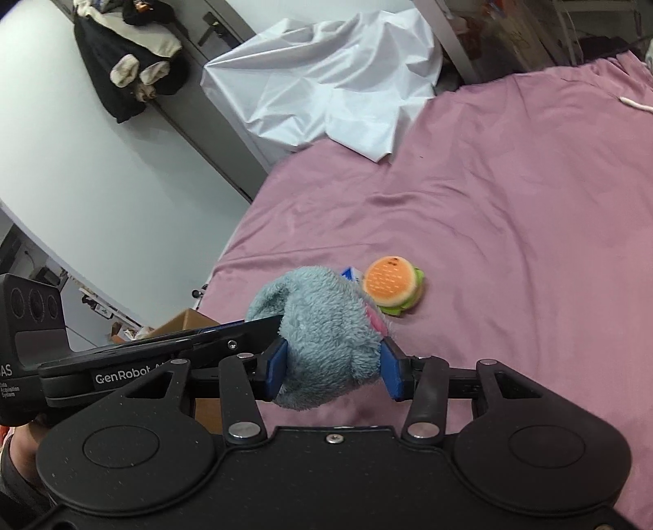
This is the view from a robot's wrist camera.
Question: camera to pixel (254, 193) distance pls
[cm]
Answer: 177.6 centimeters

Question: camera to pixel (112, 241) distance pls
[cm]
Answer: 119.7 centimeters

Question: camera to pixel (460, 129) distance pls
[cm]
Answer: 37.8 centimeters

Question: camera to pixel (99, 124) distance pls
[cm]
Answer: 110.0 centimeters

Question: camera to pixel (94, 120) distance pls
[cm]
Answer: 107.4 centimeters

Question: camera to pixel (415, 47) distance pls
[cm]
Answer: 52.8 centimeters

